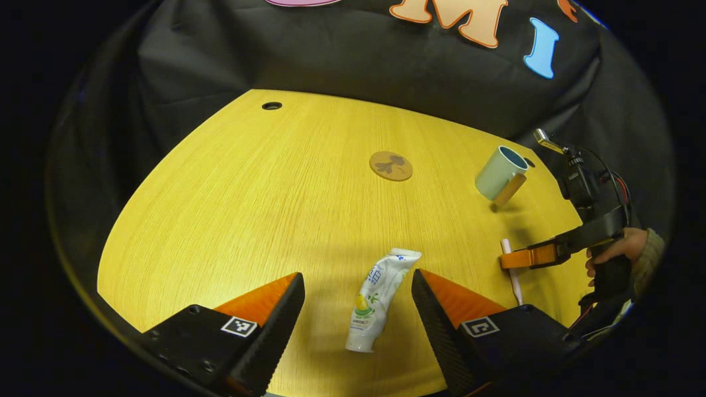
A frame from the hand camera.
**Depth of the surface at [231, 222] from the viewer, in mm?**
239 mm.

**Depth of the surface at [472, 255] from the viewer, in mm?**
270 mm.

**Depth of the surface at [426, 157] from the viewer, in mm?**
428 mm.

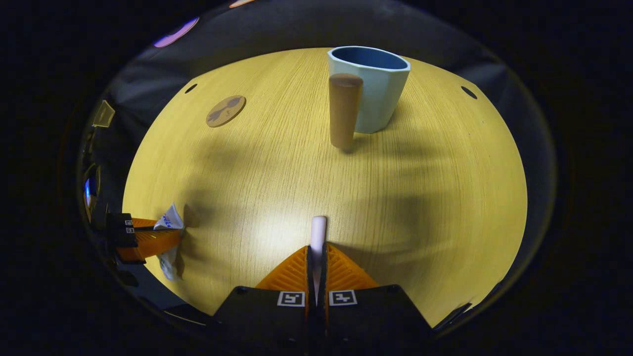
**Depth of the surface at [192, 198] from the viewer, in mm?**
172 mm.

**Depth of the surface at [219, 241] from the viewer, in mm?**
151 mm.

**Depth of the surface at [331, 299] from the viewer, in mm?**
56 mm.

